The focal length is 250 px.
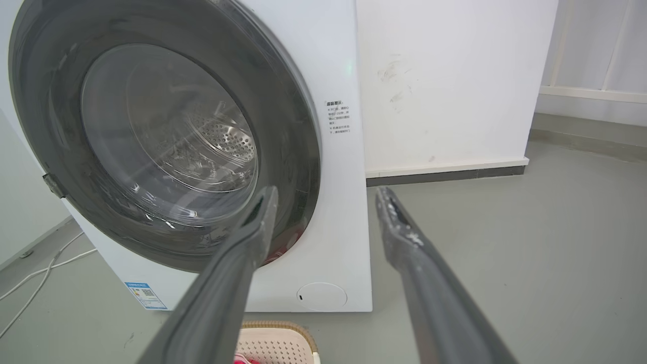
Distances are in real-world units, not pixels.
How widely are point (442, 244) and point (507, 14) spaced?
738mm

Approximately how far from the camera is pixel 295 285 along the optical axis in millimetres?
551

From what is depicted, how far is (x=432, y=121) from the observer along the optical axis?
3.069 feet

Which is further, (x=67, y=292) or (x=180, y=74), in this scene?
(x=67, y=292)

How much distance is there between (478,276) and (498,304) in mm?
83

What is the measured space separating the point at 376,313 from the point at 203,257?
42.2 centimetres

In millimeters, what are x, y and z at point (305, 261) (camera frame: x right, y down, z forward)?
(-34, 167, 509)

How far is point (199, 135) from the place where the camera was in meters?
0.451

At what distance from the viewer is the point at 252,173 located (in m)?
0.421

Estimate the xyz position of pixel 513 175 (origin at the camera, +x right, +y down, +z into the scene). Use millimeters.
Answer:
(787, -18, 1008)

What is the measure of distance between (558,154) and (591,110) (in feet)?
0.893

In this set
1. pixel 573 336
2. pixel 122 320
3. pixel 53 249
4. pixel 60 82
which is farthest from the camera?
pixel 53 249

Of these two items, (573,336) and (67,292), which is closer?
(573,336)

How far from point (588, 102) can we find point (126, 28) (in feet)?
5.462

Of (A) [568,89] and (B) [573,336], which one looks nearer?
(B) [573,336]

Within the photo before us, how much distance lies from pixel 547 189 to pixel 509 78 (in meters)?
0.433

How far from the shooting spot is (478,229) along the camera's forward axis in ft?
2.588

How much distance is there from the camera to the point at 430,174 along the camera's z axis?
1.052m

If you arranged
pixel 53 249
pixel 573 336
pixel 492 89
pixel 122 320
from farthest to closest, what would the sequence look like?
pixel 53 249, pixel 492 89, pixel 122 320, pixel 573 336

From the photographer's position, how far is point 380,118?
0.959 meters

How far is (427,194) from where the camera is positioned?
0.995 m

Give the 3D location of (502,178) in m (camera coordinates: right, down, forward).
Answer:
(0.740, -0.006, 1.006)

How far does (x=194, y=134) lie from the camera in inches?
17.76
